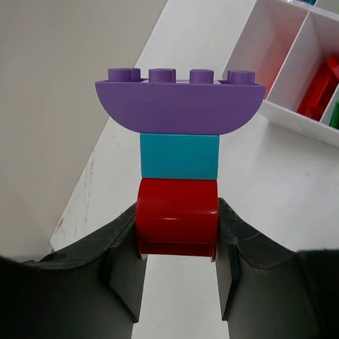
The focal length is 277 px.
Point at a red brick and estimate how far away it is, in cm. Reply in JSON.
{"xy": [177, 212], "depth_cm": 10.8}
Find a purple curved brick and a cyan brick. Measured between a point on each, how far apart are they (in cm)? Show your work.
Purple curved brick: at (178, 106), depth ≈ 10.4 cm
Cyan brick: at (178, 155), depth ≈ 11.3 cm
Difference in the image plane ≈ 1.8 cm
Depth difference = 11.3 − 10.4 = 0.9 cm
Distance = √(difference in the image plane² + depth difference²) = √(1.8² + 0.9²) = 2.0 cm
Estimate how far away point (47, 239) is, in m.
0.641
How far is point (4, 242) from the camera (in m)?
0.568
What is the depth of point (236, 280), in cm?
7.3
